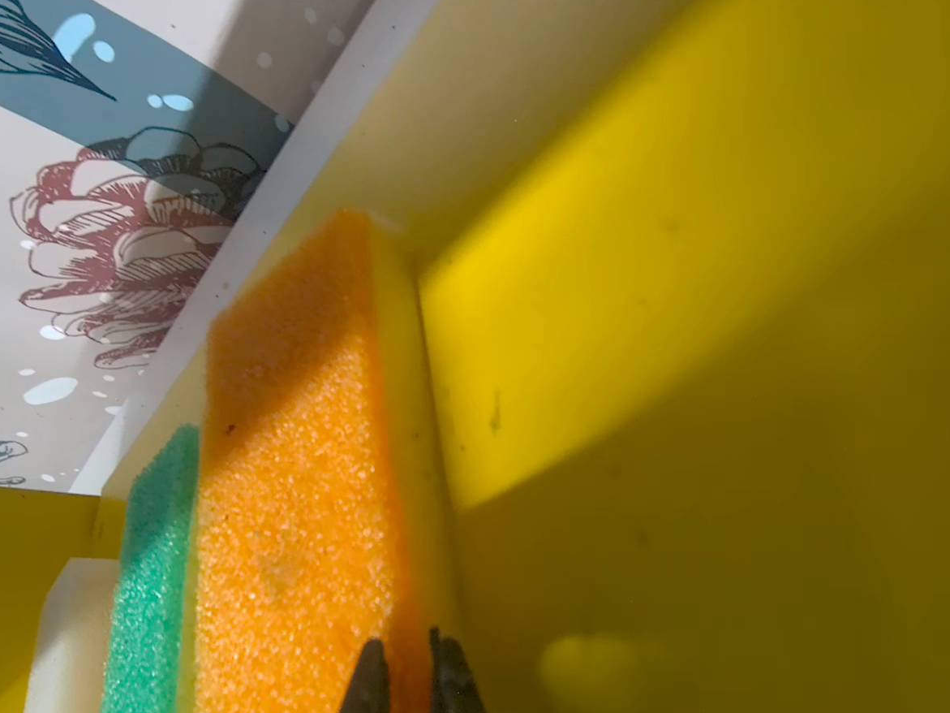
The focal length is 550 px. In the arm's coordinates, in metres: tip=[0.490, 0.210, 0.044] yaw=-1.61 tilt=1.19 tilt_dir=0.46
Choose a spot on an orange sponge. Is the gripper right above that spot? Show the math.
Orange sponge: at (293, 507)
Going straight down, the gripper lands at: (473, 667)
Error right in the picture ≈ -0.031 m
Error up in the picture ≈ 0.031 m
Picture right, in the arm's axes = (cos(yaw), sin(yaw)) = (cos(-1.61), sin(-1.61)) = (-0.039, -0.999)
Picture up, in the arm's axes = (-sin(yaw), cos(yaw)) = (0.999, -0.039)
Move = error right * picture right + error up * picture up = -0.031 * (-0.039, -0.999) + 0.031 * (0.999, -0.039) = (0.032, 0.030) m
Goal = tip + move = (0.490, 0.210) + (0.032, 0.030) = (0.522, 0.240) m
Distance to move = sqrt(0.032^2 + 0.030^2) = 0.044 m
Lined up (within 0.02 m)? 0.044 >= 0.02, so no
